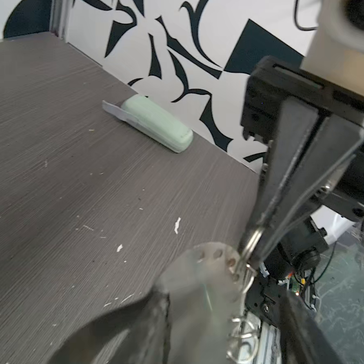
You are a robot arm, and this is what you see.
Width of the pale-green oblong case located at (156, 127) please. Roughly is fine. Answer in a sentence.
I'd estimate 8 cm.
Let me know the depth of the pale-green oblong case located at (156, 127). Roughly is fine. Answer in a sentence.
I'd say 62 cm.
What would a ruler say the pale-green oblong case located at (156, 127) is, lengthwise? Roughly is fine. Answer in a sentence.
I'd put the pale-green oblong case located at (156, 127) at 18 cm.
